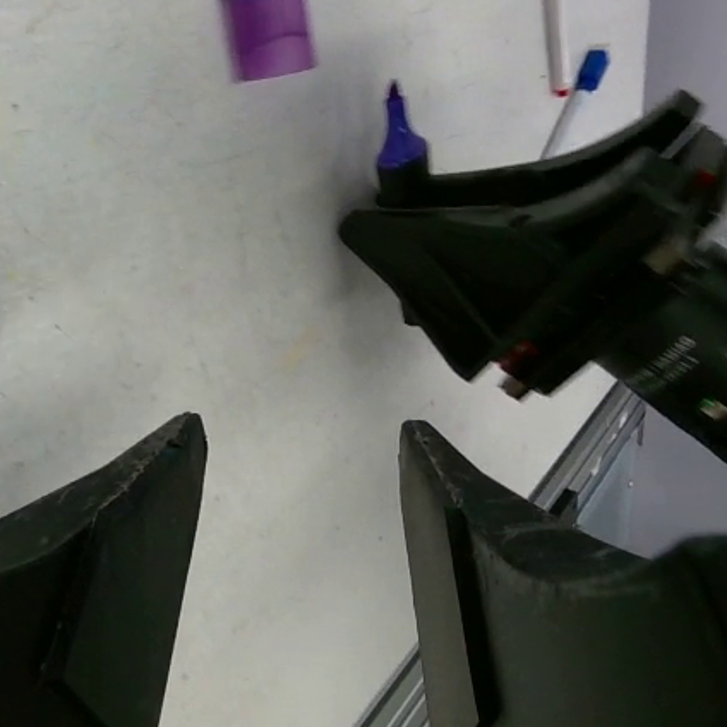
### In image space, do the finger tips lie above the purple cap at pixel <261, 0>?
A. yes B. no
B

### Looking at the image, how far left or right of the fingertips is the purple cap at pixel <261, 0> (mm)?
Left 15 mm.

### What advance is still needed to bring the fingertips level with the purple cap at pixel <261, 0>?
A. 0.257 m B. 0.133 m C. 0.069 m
B

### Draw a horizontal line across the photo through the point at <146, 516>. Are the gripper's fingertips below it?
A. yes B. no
B

